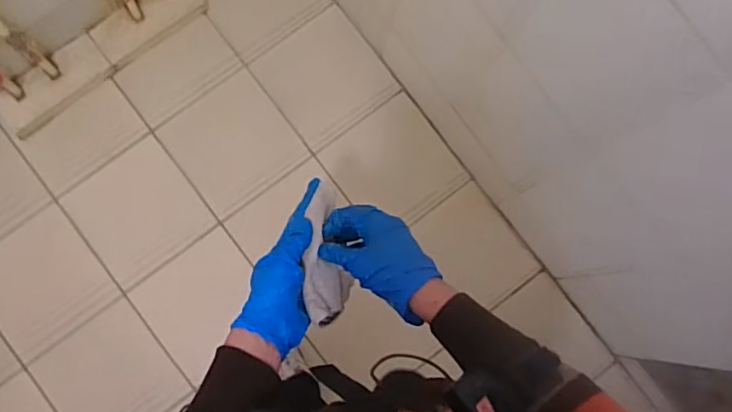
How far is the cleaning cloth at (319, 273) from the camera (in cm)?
60.9
